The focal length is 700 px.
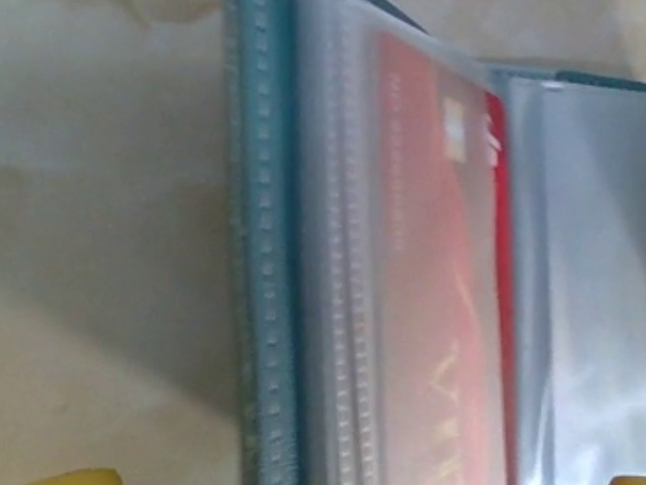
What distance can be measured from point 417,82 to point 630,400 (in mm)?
99

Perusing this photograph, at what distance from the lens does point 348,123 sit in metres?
0.092

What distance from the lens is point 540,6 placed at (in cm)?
16.9

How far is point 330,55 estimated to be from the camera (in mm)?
89

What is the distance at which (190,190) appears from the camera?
0.126 m

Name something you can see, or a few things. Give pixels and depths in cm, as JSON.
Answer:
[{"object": "red card lettered VIP", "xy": [433, 338], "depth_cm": 11.0}, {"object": "small teal-blue folding card holder", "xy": [268, 356], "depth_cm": 8.7}]

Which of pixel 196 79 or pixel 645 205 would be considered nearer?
pixel 196 79

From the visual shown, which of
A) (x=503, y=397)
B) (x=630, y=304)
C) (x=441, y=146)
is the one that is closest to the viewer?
(x=441, y=146)

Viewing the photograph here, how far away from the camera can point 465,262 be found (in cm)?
12.2

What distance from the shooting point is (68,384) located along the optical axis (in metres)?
0.115

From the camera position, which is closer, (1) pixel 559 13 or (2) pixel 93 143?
(2) pixel 93 143

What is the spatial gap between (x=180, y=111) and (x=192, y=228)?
0.021 m

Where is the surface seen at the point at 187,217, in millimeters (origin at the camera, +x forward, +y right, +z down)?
(126, -24, -4)

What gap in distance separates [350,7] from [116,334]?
66mm

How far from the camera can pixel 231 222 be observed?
0.130 metres

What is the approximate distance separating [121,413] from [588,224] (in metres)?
0.107

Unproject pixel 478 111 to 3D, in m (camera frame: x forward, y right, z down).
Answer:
(0.130, 0.029, -0.025)

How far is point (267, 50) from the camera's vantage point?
8.6 centimetres
